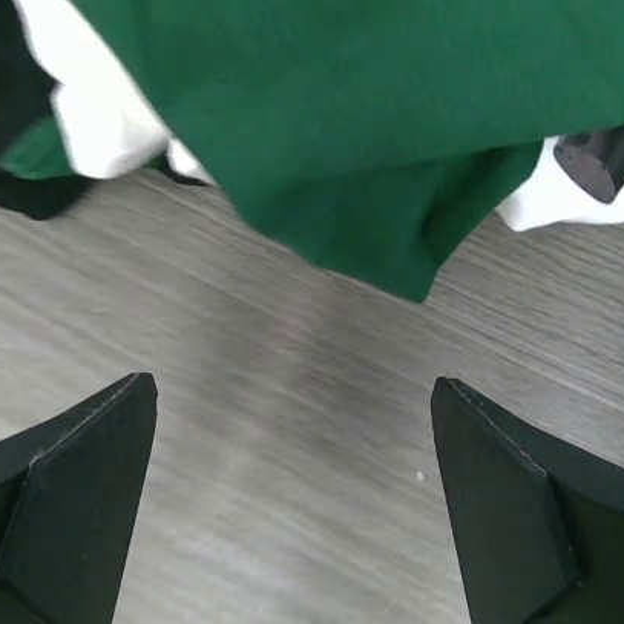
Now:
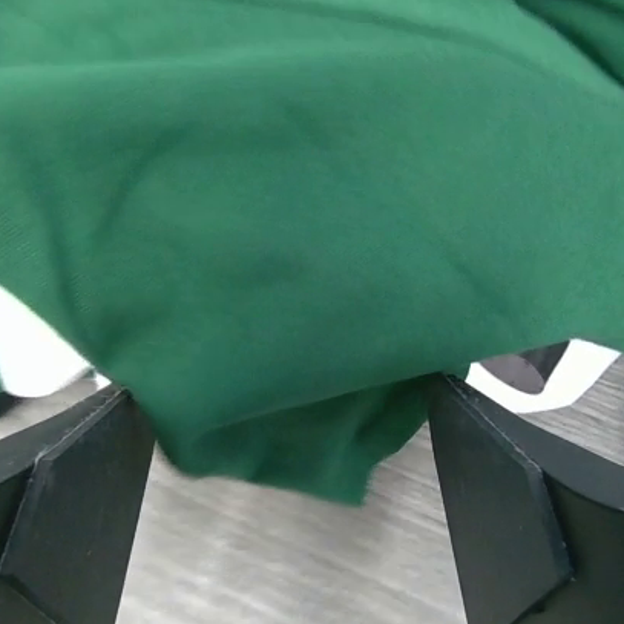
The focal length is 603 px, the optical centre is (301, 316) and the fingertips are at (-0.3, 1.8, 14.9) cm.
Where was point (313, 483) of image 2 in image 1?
[378, 270]
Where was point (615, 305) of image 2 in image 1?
out of view
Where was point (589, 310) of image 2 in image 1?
out of view
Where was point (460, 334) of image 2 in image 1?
[556, 96]
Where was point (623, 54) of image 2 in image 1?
out of view
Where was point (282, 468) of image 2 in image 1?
[349, 247]
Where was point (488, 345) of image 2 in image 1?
[583, 112]
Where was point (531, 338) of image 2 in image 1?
out of view
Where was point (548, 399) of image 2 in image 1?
[615, 211]
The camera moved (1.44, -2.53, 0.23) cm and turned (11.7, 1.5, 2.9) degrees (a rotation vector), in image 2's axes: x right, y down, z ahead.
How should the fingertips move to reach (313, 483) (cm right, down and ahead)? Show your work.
Same point in image 1: (378, 270)
Lens distortion: small
Corrected for the turn = (378, 270) rotated by (-11.7, -1.5, -2.9) degrees = (363, 390)
Shift in y = 390 - 483 = -93 px
Pixels from centre = 390 - 316 = 74 px
Depth = (focal length * move down - pixels from centre * move ahead) / shift = (603 * (-2.53) - 74 * 0.23) / (-93) = (-1525.59 - 17.02) / (-93) = -1542.61 / (-93) = 16.6 cm
Right of the camera = (x - centre x) * depth / focal length = (313 - 301) * 16.6 / 603 = 0.3 cm
Down from the camera = (y - centre y) * depth / focal length = (483 - 316) * 16.6 / 603 = 4.6 cm
Offset = (right, down, depth) - fingertips = (0.3, 4.6, 16.6) - (-0.3, 1.8, 14.9) = (0.6, 2.8, 1.7) cm
Between the fingers? no
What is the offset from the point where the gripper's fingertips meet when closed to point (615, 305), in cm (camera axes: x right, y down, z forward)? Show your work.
Same point in image 1: out of view, so can't triangulate
Depth by eye ≈ 13.2 cm
Right of the camera = (x - centre x) * depth / focal length = (615 - 301) * 13.2 / 603 = 6.9 cm
Down from the camera = (y - centre y) * depth / focal length = (305 - 316) * 13.2 / 603 = -0.2 cm
Offset = (right, down, depth) - fingertips = (6.9, -0.2, 13.2) - (-0.3, 1.8, 14.9) = (7.2, -2.0, -1.7) cm
Between the fingers? no
